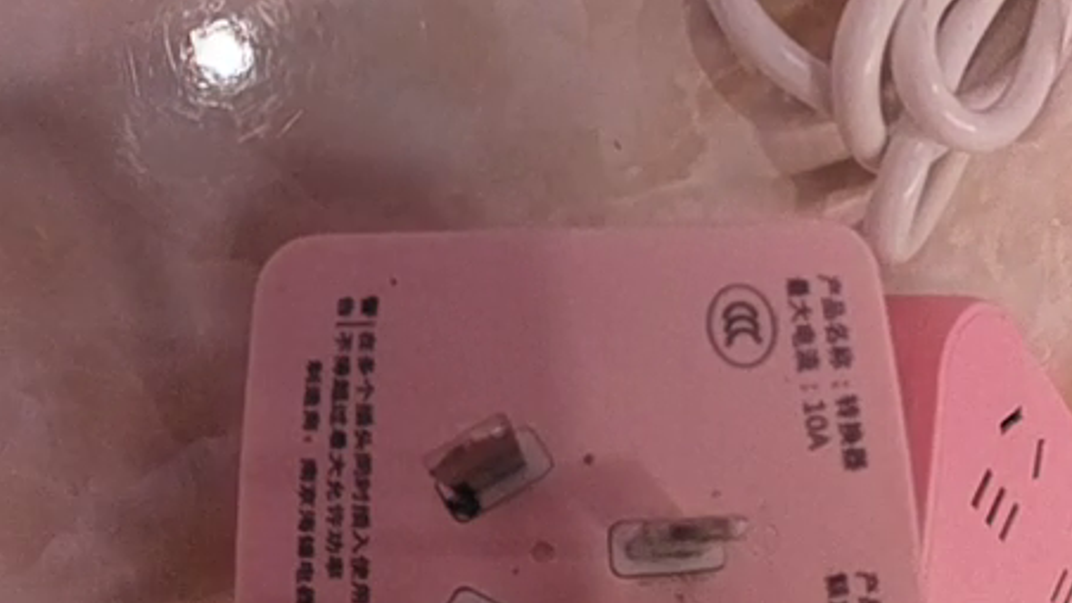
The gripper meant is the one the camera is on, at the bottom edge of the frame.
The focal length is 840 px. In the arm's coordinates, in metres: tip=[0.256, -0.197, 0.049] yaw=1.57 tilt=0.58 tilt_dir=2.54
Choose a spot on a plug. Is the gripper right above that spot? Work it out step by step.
Plug: pixel (579, 492)
Where the gripper would land: (490, 490)
Error right in the picture ≈ -0.009 m (measured parallel to the ground, though from here the point appears right of the landing spot)
Error up in the picture ≈ 0.024 m
Picture right, in the arm's axes = (cos(yaw), sin(yaw)) = (cos(1.57), sin(1.57)) = (0.001, 1.000)
Picture up, in the arm's axes = (-sin(yaw), cos(yaw)) = (-1.000, 0.001)
Move = error right * picture right + error up * picture up = -0.009 * (0.001, 1.000) + 0.024 * (-1.000, 0.001) = (-0.024, -0.009) m
New position = tip + move = (0.256, -0.197) + (-0.024, -0.009) = (0.232, -0.206) m
Distance to move = sqrt((-0.024)^2 + (-0.009)^2) = 0.026 m
Lined up (within 0.02 m)? 0.026 >= 0.02, so no
